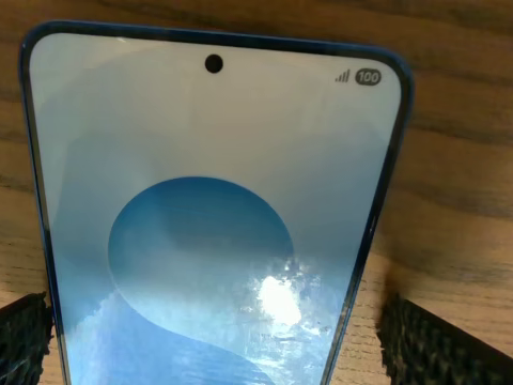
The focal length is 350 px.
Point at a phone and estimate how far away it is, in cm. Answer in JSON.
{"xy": [214, 138], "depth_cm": 7.2}
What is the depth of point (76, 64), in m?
0.07
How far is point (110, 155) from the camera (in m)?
0.07
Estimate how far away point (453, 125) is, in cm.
7.6
